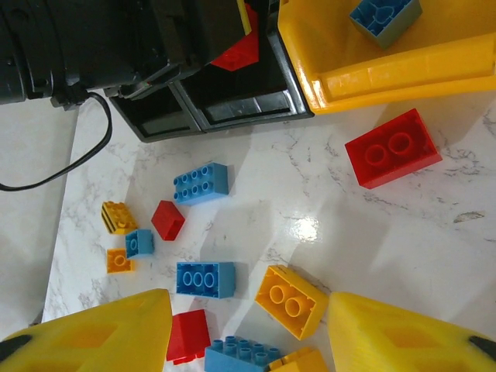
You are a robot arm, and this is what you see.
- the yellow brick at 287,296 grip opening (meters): 0.04
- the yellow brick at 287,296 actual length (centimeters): 5
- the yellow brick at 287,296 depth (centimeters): 23
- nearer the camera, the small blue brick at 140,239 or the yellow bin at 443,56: yellow bin
